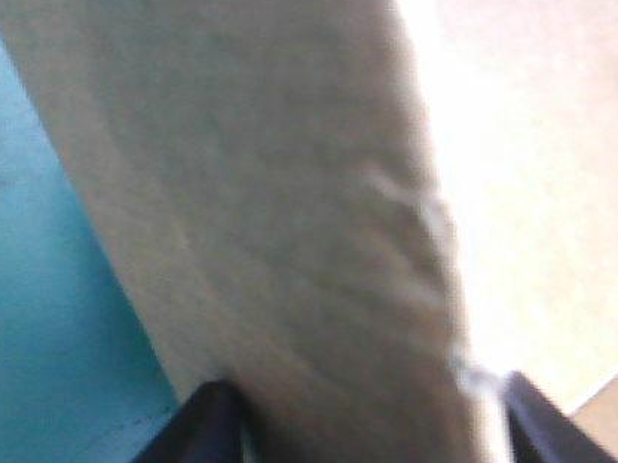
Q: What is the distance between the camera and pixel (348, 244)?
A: About 7.8cm
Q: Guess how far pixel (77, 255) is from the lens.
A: About 24.6cm
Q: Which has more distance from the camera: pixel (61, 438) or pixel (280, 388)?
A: Pixel (61, 438)
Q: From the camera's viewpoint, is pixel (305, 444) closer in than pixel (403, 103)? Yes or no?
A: No
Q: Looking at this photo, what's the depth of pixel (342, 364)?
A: About 8.9cm
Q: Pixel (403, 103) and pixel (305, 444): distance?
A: About 6.1cm
